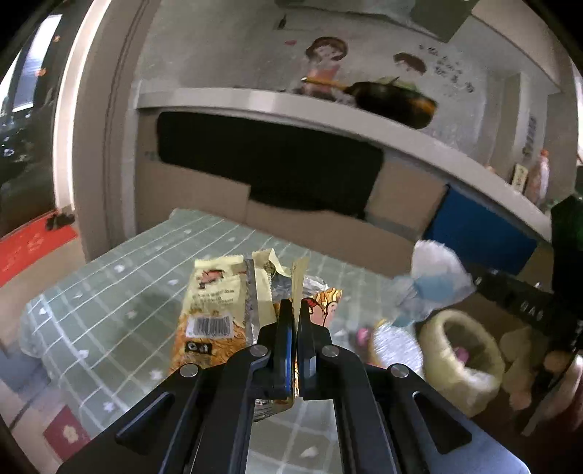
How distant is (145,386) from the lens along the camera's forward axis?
6.59 inches

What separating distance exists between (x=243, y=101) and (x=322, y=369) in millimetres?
545

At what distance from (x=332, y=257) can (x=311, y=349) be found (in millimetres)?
474

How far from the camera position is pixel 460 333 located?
395 millimetres

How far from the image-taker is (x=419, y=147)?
375mm

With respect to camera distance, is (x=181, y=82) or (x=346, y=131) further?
(x=181, y=82)

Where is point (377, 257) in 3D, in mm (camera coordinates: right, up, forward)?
(208, -26, 522)

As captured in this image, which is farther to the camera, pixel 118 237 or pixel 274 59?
pixel 274 59

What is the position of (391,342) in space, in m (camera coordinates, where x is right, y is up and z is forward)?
(0.152, -0.147, 0.298)

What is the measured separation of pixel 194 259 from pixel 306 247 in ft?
0.91

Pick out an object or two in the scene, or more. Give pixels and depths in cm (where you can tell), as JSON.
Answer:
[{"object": "basket", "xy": [459, 350], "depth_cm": 32.9}, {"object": "green checked tablecloth", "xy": [109, 303], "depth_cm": 24.0}, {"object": "pink scrap", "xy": [363, 334], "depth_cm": 31.5}, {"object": "torn yellow-orange snack wrapper", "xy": [219, 310]}]

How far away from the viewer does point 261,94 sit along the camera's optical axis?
42.1 centimetres

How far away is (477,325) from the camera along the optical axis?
0.38 meters

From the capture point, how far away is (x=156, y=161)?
1.967ft

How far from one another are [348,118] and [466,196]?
322 millimetres

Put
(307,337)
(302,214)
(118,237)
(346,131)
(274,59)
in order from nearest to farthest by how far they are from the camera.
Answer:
(307,337), (346,131), (302,214), (118,237), (274,59)

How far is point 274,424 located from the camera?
0.18 metres

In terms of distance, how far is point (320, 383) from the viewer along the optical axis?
6.7 centimetres
